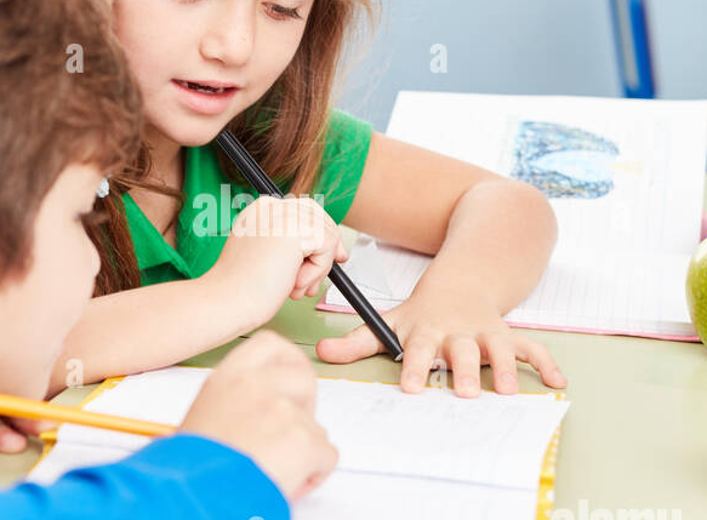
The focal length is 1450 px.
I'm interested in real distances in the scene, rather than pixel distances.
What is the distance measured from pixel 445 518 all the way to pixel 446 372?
24 centimetres

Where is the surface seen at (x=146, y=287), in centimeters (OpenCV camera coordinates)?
(-15, 2, 101)

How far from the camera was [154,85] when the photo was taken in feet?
3.53

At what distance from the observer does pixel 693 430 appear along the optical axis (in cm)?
86

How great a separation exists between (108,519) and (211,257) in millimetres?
615

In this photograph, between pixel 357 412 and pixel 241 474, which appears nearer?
pixel 241 474

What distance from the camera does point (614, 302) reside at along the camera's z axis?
1086mm

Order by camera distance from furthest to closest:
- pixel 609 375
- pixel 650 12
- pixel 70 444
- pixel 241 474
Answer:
pixel 650 12, pixel 609 375, pixel 70 444, pixel 241 474

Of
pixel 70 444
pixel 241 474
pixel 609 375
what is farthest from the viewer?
pixel 609 375

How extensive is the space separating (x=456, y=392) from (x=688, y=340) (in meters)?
0.20

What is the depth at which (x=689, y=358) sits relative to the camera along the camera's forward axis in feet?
3.22

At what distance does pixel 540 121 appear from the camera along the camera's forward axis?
1.37 metres

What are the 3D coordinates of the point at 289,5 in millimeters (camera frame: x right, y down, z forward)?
(-49, -193, 1105)

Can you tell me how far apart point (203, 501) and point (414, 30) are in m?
2.25

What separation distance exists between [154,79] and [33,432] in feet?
1.15

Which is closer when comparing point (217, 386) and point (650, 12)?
point (217, 386)

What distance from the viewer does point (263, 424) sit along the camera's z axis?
0.70 meters

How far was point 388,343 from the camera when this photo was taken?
97cm

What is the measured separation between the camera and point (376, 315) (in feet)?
3.24

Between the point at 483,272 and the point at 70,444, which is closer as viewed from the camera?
the point at 70,444

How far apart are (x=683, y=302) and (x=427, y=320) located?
21 centimetres

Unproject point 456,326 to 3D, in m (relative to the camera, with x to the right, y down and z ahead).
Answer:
(0.07, 0.04, 0.97)

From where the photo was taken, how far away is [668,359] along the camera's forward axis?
0.98m
